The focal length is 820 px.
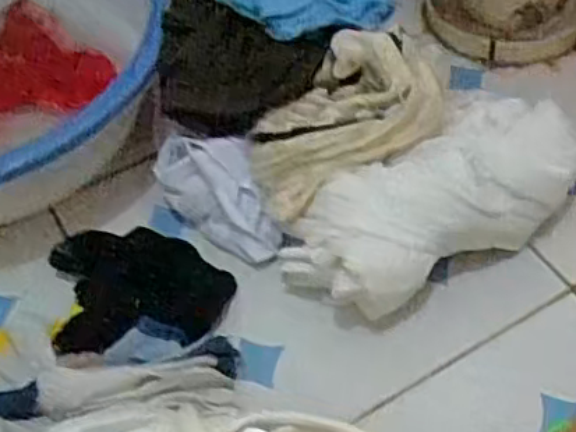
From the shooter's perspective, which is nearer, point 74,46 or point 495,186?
point 495,186

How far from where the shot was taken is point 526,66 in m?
0.736

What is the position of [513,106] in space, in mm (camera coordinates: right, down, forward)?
(166, -80, 595)

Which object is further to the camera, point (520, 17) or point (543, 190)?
point (520, 17)

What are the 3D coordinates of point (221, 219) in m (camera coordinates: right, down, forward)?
(-0.051, 0.003, 0.627)

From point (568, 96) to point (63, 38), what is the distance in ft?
1.520

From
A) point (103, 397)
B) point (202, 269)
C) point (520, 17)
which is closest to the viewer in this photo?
point (103, 397)

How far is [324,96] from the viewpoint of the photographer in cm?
59.6

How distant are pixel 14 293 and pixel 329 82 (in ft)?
0.934

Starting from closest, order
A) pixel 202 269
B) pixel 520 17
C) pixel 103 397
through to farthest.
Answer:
pixel 103 397 < pixel 202 269 < pixel 520 17

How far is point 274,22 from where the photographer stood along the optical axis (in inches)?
22.67

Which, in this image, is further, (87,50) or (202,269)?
(87,50)

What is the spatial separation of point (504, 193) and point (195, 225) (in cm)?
23.9

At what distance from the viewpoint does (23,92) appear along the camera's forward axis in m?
0.715

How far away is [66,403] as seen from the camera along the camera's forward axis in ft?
1.730

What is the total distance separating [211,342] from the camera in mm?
557

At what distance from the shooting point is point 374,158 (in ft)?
1.878

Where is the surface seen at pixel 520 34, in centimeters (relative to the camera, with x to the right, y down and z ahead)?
(20.9, -16.4, 72.8)

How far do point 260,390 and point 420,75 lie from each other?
0.804 ft

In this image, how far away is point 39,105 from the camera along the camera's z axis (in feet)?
2.304

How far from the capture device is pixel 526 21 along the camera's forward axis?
28.49 inches

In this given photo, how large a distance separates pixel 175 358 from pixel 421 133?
0.742 ft

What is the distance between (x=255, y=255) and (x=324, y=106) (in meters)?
0.125
